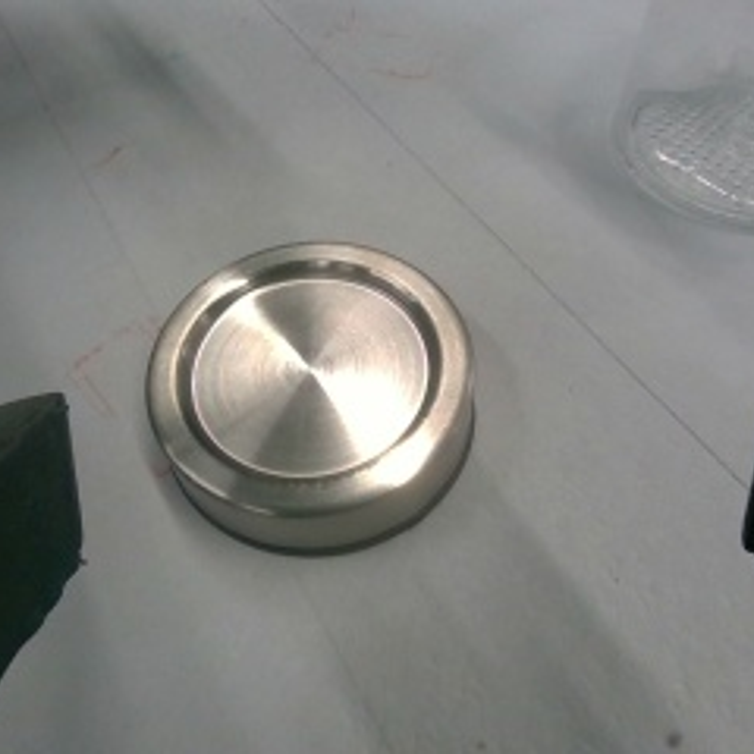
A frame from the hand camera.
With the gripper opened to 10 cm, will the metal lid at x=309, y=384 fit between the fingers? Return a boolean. true
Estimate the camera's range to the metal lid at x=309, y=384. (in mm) 147
